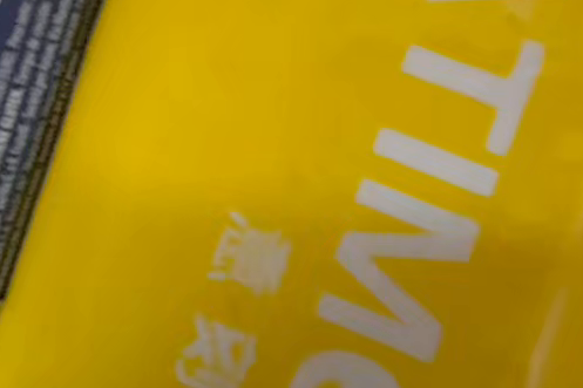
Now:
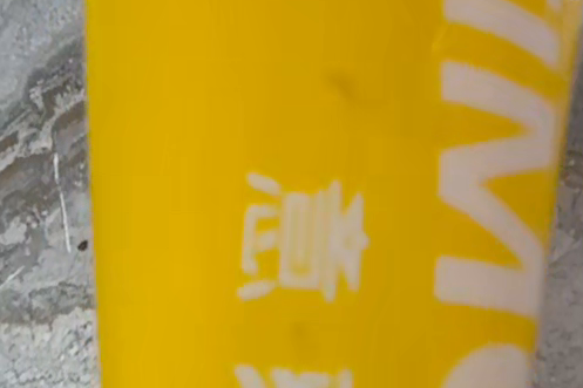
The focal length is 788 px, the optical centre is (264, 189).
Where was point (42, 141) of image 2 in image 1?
out of view
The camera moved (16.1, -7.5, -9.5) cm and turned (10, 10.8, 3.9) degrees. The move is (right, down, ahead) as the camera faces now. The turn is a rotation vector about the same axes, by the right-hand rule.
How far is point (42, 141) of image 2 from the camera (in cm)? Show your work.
Same point in image 1: out of view, so can't triangulate
Depth by eye: about 22.3 cm
